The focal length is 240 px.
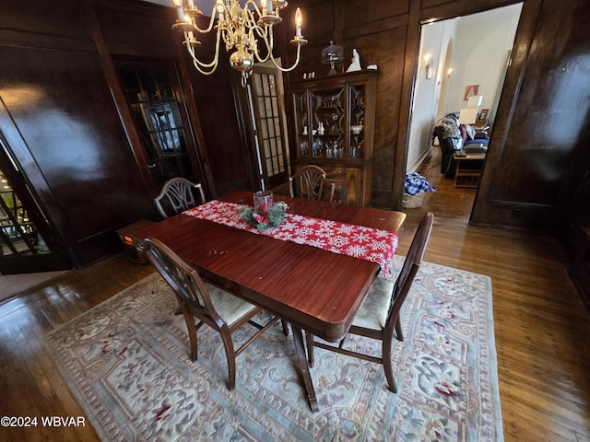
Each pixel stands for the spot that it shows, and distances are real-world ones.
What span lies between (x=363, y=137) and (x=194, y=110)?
2.24 meters

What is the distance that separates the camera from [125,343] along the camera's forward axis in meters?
1.67

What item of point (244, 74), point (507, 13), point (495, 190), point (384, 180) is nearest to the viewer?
point (244, 74)

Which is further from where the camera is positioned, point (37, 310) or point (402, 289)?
point (37, 310)

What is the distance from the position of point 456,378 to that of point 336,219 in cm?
108

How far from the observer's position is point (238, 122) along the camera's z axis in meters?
3.76

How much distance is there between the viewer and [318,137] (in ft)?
10.3

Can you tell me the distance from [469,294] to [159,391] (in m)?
2.20

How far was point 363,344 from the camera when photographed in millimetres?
1519

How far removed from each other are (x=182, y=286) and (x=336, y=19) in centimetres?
311

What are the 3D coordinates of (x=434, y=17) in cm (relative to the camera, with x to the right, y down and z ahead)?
(133, -193, 226)

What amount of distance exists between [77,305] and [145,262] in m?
0.62

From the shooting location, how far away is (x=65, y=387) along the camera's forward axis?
1424mm

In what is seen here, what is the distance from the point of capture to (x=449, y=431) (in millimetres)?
1094

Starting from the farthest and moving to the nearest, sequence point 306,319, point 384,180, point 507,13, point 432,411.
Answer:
point 507,13
point 384,180
point 432,411
point 306,319

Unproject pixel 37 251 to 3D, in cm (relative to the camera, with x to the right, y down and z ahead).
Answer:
(-268, 32, 248)

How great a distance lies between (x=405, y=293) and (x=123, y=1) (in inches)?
143

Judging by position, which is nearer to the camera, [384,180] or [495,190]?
[495,190]

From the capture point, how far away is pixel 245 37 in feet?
4.39

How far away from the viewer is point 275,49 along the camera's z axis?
3105mm

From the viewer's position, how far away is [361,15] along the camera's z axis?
8.30ft

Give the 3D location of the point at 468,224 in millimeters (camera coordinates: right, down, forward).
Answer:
(2039, 38, 2791)

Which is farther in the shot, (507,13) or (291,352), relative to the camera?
(507,13)
